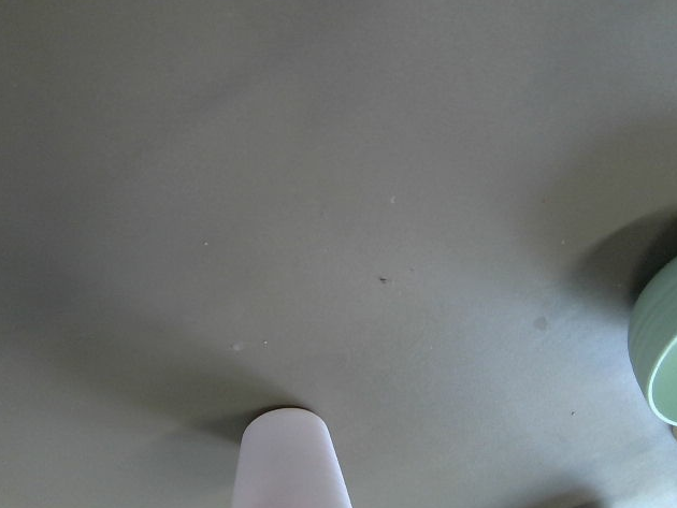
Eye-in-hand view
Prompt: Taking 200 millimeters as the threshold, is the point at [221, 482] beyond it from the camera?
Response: yes

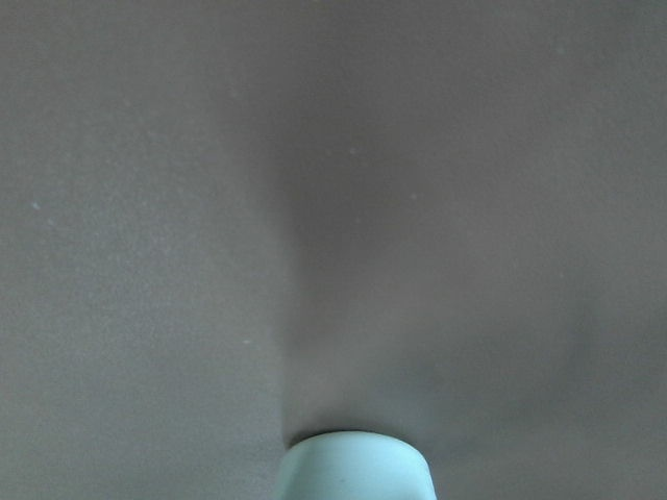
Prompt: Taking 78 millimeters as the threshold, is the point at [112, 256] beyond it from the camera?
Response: yes

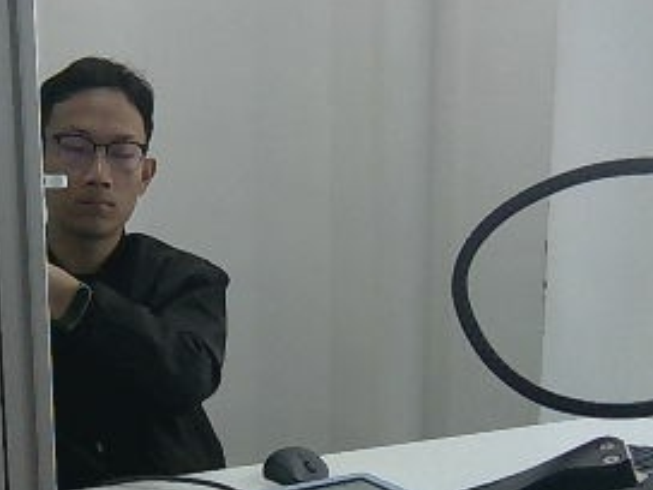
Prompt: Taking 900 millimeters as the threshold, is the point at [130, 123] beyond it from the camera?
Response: yes

